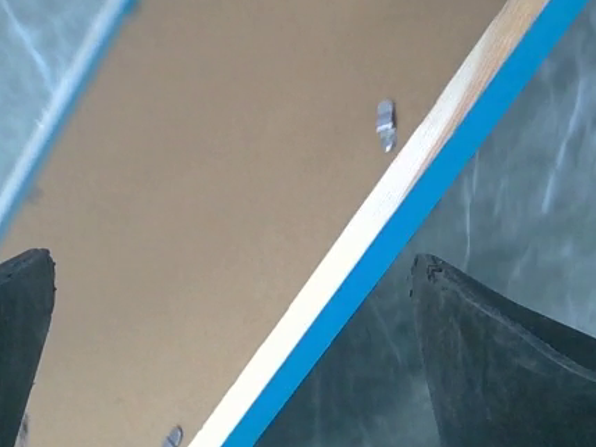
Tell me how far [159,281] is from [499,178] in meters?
0.22

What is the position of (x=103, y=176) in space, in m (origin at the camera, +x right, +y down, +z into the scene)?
(-0.140, -0.033, 0.421)

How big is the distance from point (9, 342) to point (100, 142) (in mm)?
341

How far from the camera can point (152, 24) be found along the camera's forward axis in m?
0.43

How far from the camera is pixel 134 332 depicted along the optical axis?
35.2 centimetres

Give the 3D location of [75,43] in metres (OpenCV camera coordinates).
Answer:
(-0.189, -0.153, 0.491)

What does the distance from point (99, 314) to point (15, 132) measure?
226 mm

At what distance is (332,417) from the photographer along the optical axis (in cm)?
42.5

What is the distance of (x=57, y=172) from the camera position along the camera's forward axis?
1.543 feet

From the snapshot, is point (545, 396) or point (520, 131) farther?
point (520, 131)

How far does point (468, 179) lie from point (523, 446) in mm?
315

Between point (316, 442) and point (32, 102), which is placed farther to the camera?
point (32, 102)

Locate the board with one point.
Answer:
(236, 124)

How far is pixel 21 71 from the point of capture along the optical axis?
0.51 meters

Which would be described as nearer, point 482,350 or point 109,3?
point 482,350

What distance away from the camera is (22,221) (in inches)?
19.61

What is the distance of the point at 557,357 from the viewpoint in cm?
8.6

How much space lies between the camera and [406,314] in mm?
406
